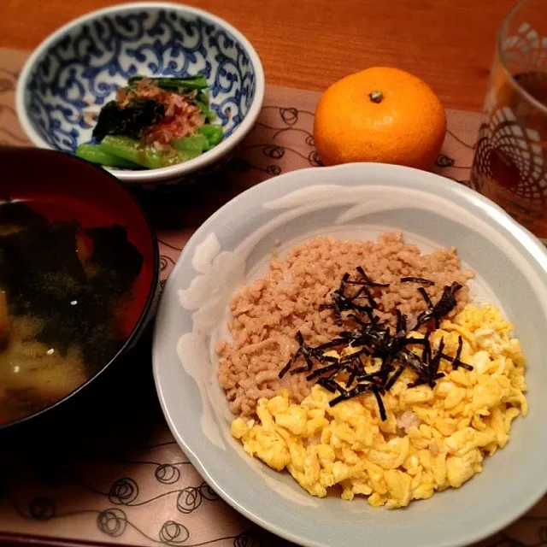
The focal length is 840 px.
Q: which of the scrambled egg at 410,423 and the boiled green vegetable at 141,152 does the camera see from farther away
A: boiled green vegetable
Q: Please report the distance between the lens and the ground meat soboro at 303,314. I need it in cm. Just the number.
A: 37.8
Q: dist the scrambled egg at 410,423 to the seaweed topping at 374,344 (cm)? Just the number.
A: 3.6
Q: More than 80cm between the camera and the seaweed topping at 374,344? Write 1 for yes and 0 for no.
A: 0
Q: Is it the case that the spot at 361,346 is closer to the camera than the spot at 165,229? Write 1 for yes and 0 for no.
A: 1
